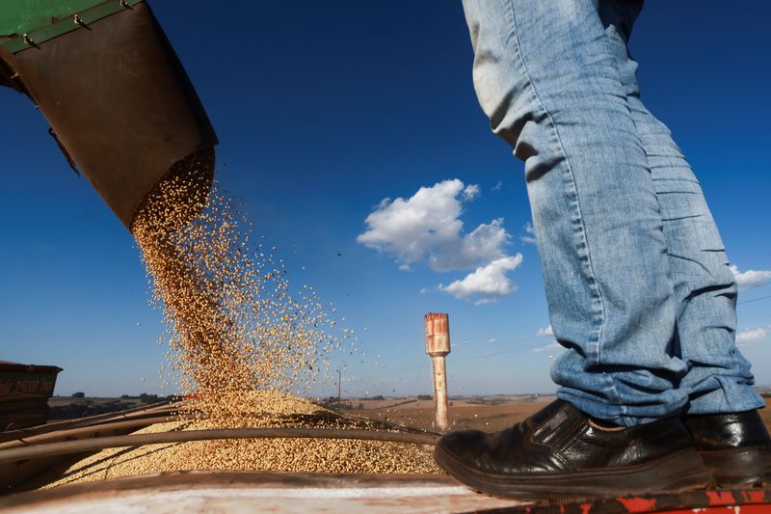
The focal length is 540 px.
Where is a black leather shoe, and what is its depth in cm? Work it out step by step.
Position in the image: (572, 458)
Endpoints: (434, 456), (700, 458)
Span in the image = sqrt((700 - 434)^2 + (458 - 456)^2) = 266 px
True span ≈ 28.8 cm
Depth = focal length * true span / span in the image = 540 * 28.8 / 266 = 58.5 cm
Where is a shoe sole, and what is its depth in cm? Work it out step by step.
Position in the image: (584, 479)
Endpoints: (443, 470), (709, 475)
Span in the image = sqrt((709 - 443)^2 + (475 - 470)^2) = 266 px
True span ≈ 28.2 cm
Depth = focal length * true span / span in the image = 540 * 28.2 / 266 = 57.2 cm
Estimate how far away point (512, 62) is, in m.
0.654
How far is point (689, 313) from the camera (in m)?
0.697
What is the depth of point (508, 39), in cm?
65.7
